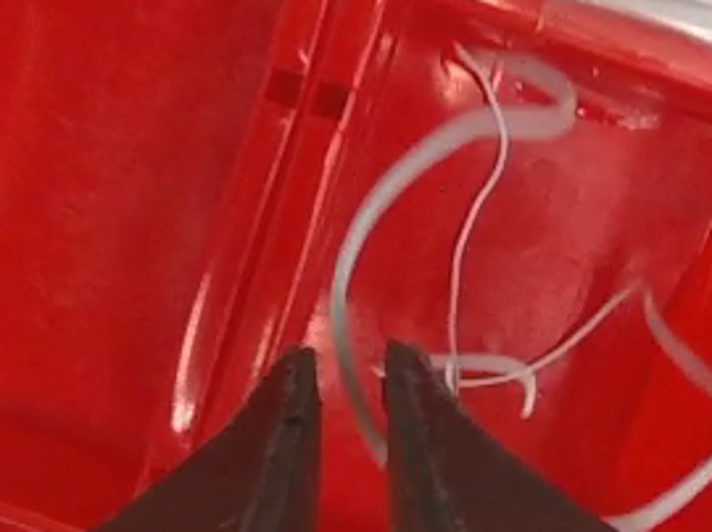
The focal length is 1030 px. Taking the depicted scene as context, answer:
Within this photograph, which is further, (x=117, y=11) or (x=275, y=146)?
(x=117, y=11)

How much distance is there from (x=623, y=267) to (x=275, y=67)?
0.123 m

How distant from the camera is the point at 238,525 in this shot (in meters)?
0.084

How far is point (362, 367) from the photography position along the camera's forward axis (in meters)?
0.293

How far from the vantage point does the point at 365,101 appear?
0.214 metres

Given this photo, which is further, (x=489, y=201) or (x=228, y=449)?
(x=489, y=201)

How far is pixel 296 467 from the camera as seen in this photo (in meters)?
0.100

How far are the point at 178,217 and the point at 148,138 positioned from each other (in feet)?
0.077

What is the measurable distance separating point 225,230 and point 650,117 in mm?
126

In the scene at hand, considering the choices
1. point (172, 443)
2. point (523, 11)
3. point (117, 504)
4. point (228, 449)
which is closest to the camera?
point (228, 449)

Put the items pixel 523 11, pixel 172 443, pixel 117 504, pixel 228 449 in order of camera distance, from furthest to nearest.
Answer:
pixel 117 504, pixel 172 443, pixel 523 11, pixel 228 449

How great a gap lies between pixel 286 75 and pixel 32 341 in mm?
133

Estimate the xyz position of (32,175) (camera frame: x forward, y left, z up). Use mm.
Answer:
(290, 91, 26)

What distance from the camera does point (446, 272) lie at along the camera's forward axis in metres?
0.287

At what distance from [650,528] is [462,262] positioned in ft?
0.285

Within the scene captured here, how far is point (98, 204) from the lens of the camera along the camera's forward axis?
11.43 inches

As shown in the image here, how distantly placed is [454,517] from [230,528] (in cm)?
1.8

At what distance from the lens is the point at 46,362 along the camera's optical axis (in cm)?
29.8

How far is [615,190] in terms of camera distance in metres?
0.280

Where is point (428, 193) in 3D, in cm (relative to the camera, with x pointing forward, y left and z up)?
(28.3, -2.0, 2.0)

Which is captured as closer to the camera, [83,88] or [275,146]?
[275,146]

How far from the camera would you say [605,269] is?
28.4 centimetres

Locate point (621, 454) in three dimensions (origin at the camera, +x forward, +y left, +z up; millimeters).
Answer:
(289, -74, -53)
